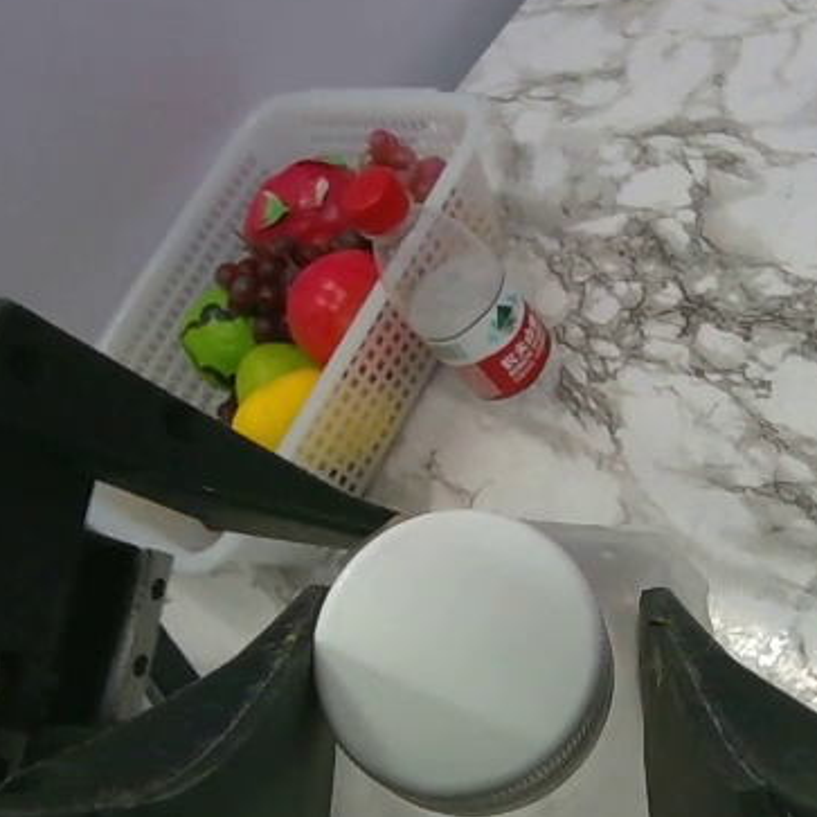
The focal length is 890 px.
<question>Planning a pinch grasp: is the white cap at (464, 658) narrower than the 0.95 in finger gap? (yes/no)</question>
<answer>No.</answer>
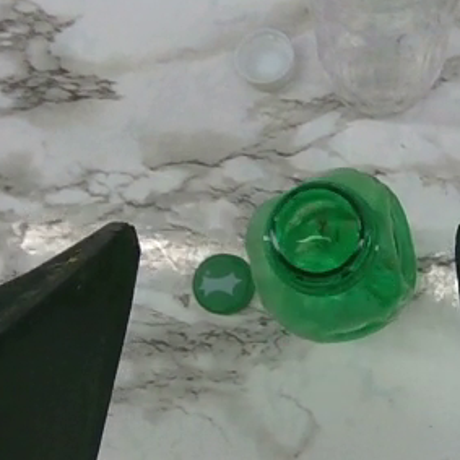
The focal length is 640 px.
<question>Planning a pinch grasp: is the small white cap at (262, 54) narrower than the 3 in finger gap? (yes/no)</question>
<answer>Yes.</answer>
